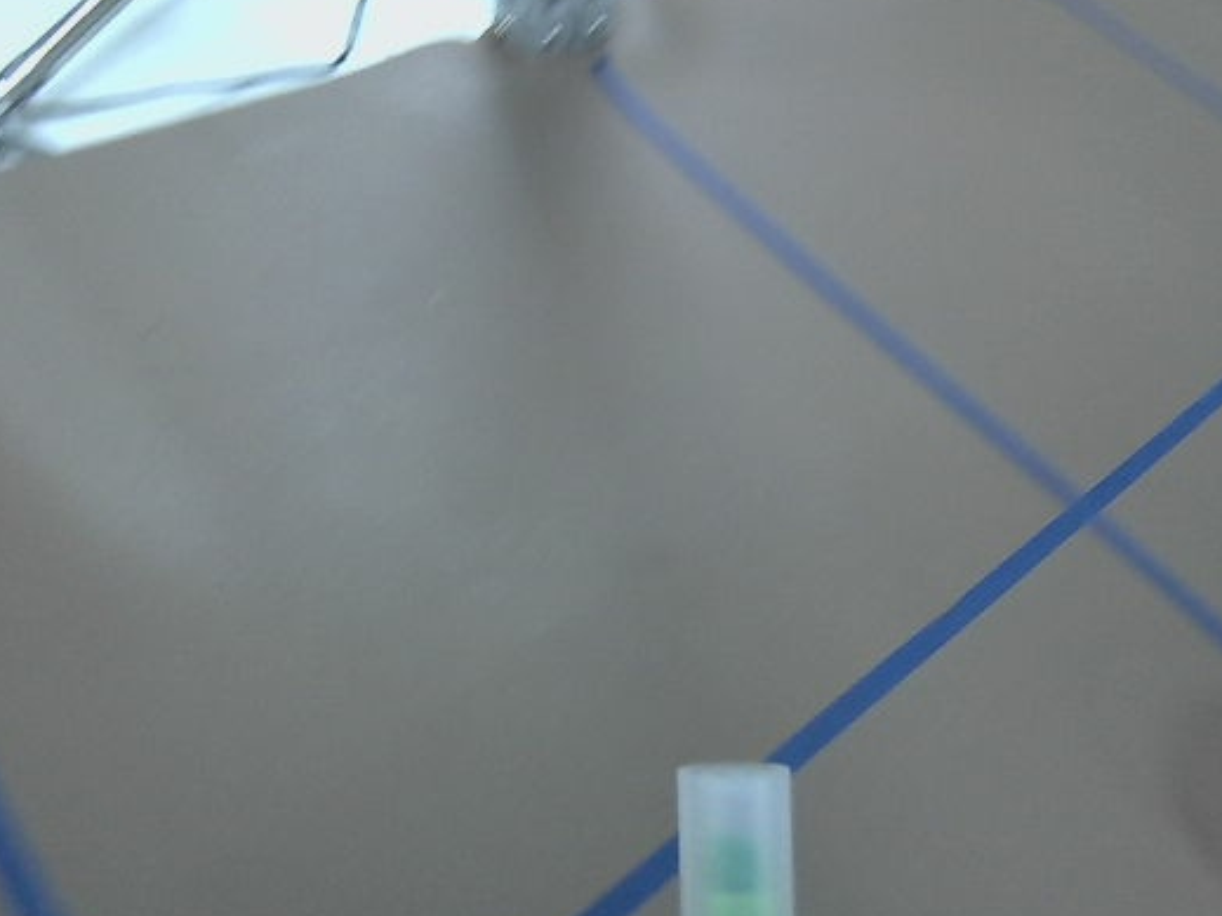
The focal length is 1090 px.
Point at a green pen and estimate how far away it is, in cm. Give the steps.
Location: (735, 804)
Endpoints: (680, 912), (791, 909)
Span in pixels = √((791 − 680)² + (912 − 909)²) = 111 px
Physical span ≈ 1.5 cm
Depth = focal length × physical span / span in pixels = 1090 × 1.5 / 111 = 14.7 cm
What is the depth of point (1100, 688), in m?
0.416
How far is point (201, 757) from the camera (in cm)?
33.2
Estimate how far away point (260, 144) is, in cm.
49.8
